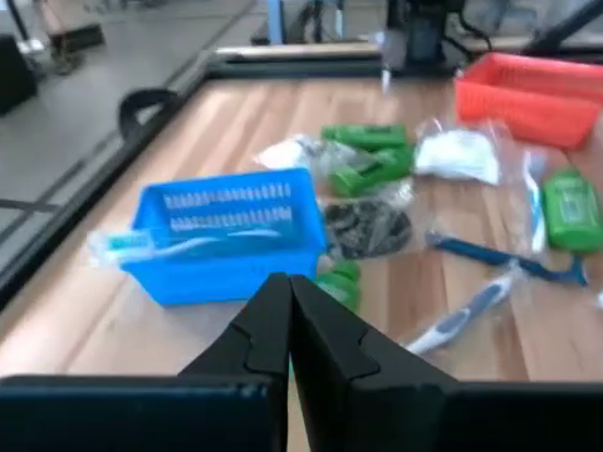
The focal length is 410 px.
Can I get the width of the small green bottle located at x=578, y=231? Looks like 4.4 cm.
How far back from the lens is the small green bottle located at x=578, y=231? It's about 32.1 cm away.
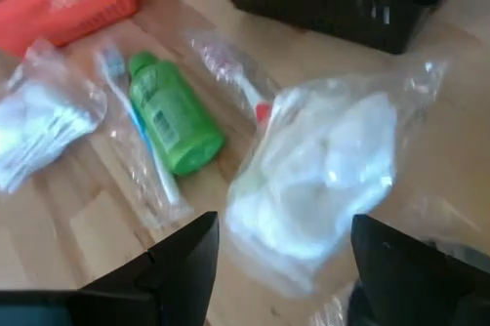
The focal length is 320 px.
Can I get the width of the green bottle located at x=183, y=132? Looks like 3.9 cm.
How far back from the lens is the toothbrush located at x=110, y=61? It's about 25.4 cm away.
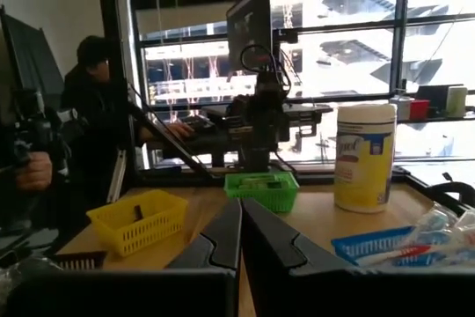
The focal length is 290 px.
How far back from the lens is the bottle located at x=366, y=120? It's about 52.3 cm away.
